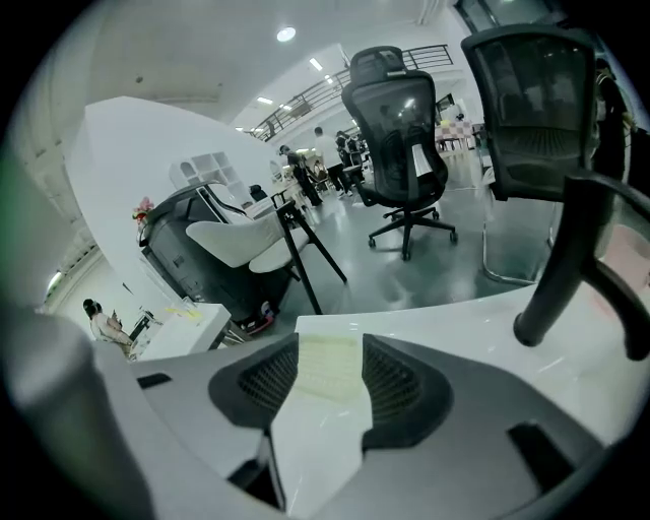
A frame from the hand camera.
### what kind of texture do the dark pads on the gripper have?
They have a ribbed, grid-like texture.

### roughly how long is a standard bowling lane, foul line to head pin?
About 18.3 m (60 ft)

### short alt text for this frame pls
Wrist-camera view of a bright open office

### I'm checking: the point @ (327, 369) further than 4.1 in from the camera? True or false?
True

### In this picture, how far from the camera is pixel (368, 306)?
32.5 in

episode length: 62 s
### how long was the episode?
The episode was 62 s long.

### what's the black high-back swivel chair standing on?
The shiny grey-green floor

